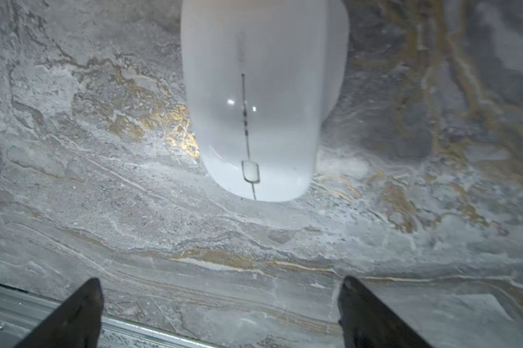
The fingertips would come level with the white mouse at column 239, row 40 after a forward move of 3.6 centimetres.
